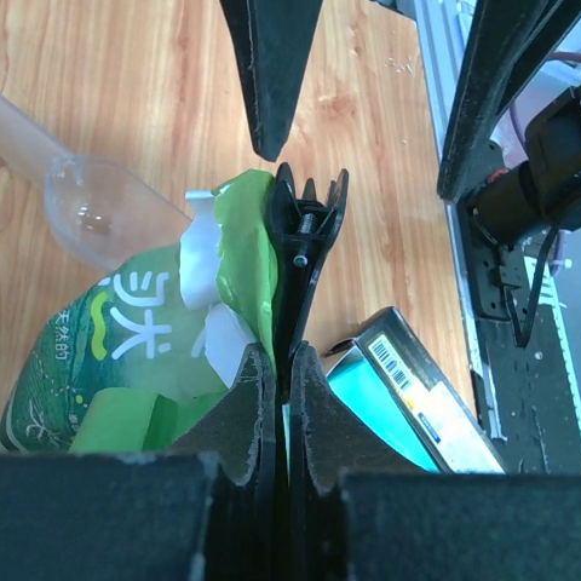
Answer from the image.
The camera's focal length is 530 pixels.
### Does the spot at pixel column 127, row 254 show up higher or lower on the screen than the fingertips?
higher

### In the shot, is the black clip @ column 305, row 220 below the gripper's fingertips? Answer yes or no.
no

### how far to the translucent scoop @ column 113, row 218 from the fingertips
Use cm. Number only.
21.7

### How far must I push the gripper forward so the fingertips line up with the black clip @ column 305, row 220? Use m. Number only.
0.041

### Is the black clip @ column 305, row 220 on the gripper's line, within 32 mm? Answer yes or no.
yes

